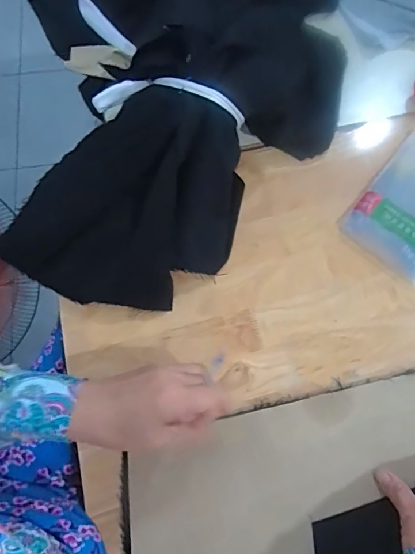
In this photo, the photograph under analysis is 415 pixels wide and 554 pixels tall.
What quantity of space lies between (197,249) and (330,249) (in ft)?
0.53

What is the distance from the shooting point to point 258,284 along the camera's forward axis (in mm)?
494

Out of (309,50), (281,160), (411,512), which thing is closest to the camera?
(411,512)

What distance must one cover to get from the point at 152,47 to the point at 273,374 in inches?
14.74

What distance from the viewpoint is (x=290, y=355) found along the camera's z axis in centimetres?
46.4

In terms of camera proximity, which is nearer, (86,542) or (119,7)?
(86,542)

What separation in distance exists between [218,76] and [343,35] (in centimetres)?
25.3

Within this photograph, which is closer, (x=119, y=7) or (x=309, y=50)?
(x=309, y=50)

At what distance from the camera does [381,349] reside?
1.512 ft

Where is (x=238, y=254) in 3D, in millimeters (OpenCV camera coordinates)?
(40, -26, 507)

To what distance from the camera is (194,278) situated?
19.62 inches

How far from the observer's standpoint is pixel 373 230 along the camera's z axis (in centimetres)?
49.4

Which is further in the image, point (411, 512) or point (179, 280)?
point (179, 280)

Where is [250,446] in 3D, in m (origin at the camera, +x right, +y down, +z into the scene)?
(0.046, 0.170, 0.433)

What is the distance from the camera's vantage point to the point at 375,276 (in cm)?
48.8

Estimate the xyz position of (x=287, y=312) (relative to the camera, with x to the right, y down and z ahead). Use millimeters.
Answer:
(93, 40, 479)

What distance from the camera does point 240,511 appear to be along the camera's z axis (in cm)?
41.4

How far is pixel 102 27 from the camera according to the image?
575 mm

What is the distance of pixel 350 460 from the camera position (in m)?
0.41

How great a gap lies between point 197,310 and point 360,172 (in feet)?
0.88

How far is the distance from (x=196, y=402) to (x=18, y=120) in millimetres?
1468

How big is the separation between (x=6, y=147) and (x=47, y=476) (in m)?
1.31

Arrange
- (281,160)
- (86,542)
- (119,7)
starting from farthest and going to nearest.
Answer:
(119,7) > (281,160) > (86,542)
